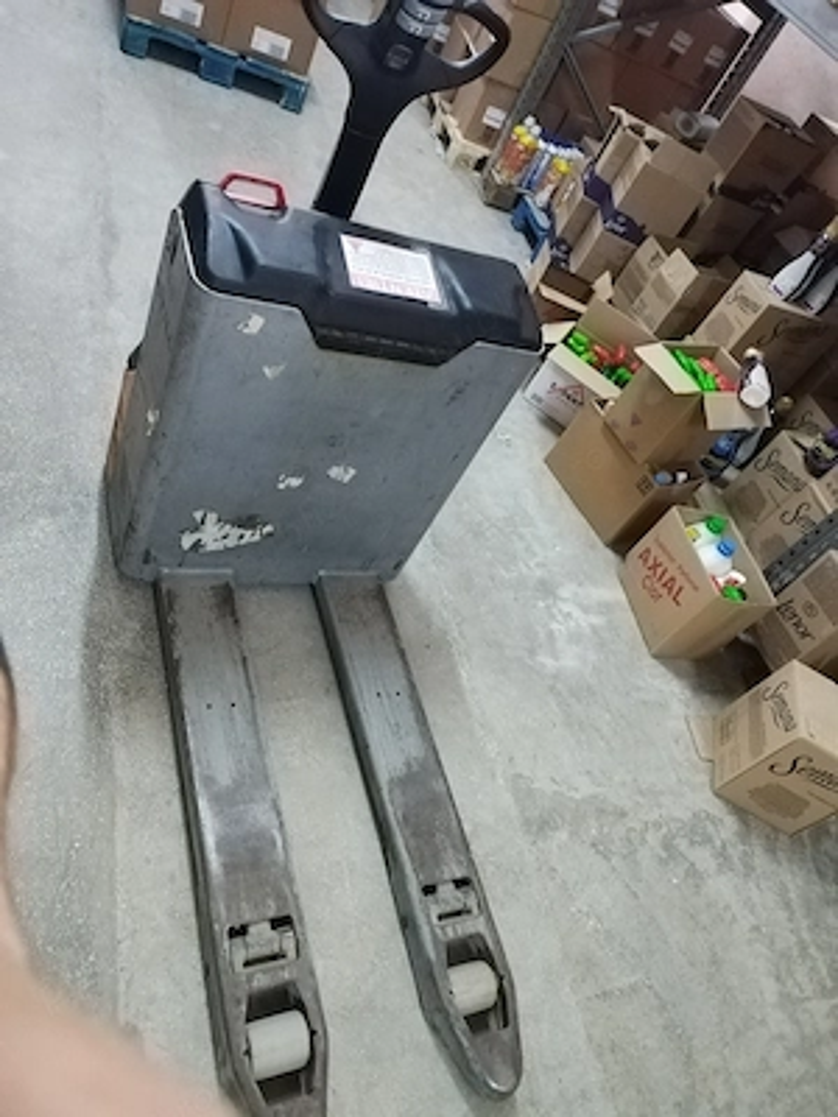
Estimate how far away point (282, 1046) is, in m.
1.367
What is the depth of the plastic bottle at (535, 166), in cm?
392.7
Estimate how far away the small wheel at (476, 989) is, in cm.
160.5
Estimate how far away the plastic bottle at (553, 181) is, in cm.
388.5
